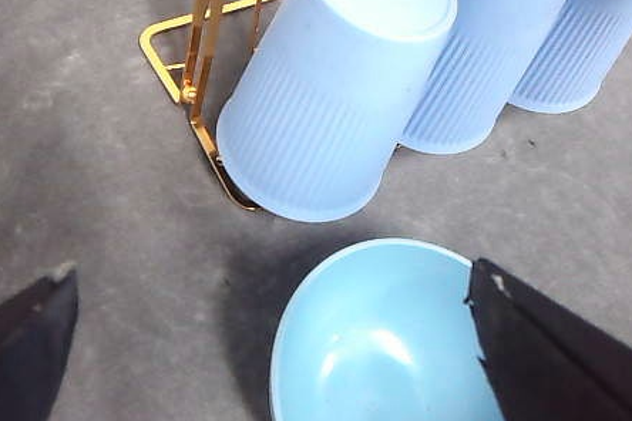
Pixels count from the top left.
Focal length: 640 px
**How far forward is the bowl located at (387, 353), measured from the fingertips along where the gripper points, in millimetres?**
141 millimetres from the fingertips.

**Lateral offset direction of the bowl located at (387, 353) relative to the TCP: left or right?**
Going by the photo, right.

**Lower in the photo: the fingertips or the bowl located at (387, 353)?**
The bowl located at (387, 353) is lower in the photo.

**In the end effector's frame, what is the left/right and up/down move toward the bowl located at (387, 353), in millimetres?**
Move the gripper 51 millimetres right and 134 millimetres down.

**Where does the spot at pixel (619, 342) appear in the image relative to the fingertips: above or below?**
In the image, the spot at pixel (619, 342) is below the fingertips.

